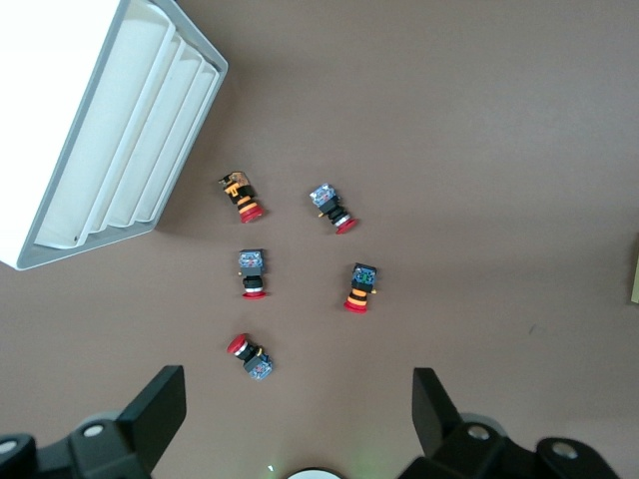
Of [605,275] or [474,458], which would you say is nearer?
[474,458]

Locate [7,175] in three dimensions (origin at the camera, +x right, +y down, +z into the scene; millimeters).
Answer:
(-273, -59, 332)

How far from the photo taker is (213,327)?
0.66 meters

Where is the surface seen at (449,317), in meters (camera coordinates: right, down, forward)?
(0.213, 0.124, 0.649)

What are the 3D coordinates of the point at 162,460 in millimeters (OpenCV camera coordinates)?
(-295, 398, 704)

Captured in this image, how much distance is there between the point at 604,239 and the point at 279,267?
1.746 feet

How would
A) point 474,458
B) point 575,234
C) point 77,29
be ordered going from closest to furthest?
point 474,458, point 77,29, point 575,234

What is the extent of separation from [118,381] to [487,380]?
64.7cm

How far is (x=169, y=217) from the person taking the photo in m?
0.63

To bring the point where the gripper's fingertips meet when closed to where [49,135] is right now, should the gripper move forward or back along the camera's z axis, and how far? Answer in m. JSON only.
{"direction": "forward", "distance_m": 0.161}

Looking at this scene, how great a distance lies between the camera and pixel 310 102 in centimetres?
59.1

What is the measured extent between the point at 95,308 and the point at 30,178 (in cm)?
38.8

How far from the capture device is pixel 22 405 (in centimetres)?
68.7

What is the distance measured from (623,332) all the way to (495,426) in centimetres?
27.0

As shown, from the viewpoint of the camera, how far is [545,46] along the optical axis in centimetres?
57.4

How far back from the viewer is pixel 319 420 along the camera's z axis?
2.249 ft

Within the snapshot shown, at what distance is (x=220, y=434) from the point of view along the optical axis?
69.3 cm

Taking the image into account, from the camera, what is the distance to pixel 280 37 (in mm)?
575

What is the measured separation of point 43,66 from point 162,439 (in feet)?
1.09

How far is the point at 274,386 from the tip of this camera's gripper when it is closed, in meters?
0.55

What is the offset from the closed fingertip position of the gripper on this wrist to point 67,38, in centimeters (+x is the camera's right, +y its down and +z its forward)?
(-19.7, -22.9, 14.7)

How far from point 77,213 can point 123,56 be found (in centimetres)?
16.3

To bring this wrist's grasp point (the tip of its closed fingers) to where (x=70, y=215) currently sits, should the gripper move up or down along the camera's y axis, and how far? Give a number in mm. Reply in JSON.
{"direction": "up", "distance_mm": 91}

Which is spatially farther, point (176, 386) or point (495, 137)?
point (495, 137)

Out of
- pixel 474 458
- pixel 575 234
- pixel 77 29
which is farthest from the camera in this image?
pixel 575 234

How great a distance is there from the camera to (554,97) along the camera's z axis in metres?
0.59

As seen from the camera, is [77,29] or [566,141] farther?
[566,141]
